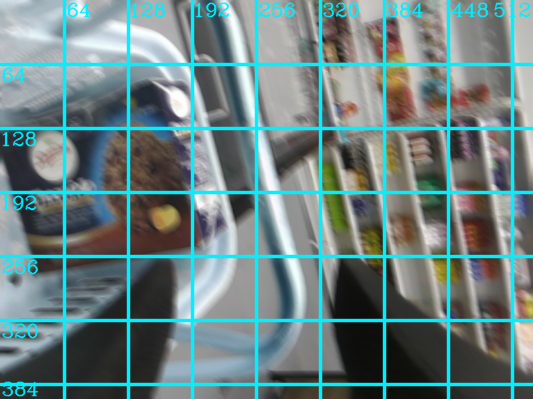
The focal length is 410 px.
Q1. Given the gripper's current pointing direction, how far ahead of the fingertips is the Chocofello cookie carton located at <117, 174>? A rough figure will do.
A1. Looking down the gripper's axis, the fingertips are behind the Chocofello cookie carton located at <117, 174> by 19 cm.

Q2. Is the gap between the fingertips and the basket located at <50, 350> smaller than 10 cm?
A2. Yes

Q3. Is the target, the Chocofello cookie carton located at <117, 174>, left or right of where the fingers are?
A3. For alignment with the Chocofello cookie carton located at <117, 174>, the direction of travel is left.

